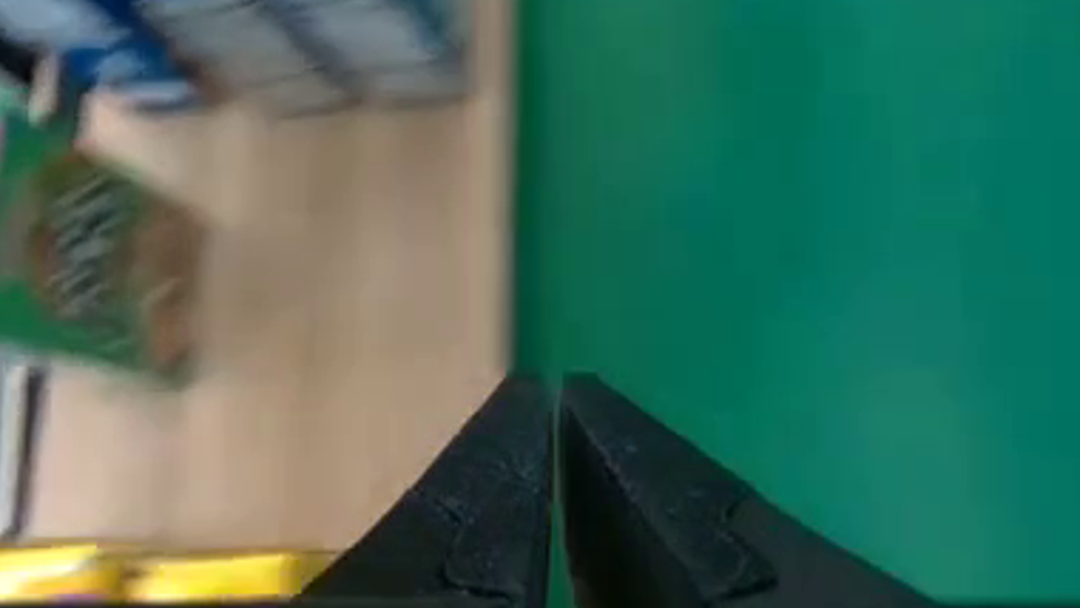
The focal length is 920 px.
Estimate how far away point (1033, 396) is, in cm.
33.2
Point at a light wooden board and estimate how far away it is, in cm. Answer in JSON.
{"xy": [351, 200], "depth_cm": 37.4}
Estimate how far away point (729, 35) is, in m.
0.399
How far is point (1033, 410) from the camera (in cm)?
33.1
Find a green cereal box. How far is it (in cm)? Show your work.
Position in the image: (35, 254)
Opposite edges: (19, 346), (50, 129)
Span in pixels = √((50 - 19)² + (346 - 129)²) = 219 px
Real span ≈ 7.0 cm
Distance from the camera = focal length · real span / span in pixels = 920 · 7.0 / 219 = 29.4 cm
